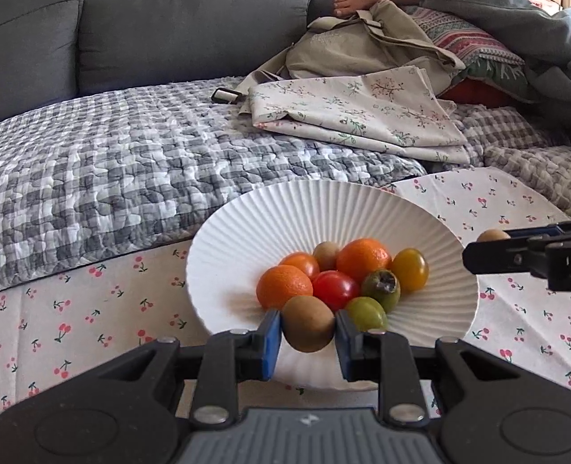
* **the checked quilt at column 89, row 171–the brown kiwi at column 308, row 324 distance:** 29 cm.
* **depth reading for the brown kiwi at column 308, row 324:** 14 cm.
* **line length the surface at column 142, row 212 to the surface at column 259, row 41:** 59 cm.
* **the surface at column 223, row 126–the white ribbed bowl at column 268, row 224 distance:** 18 cm.
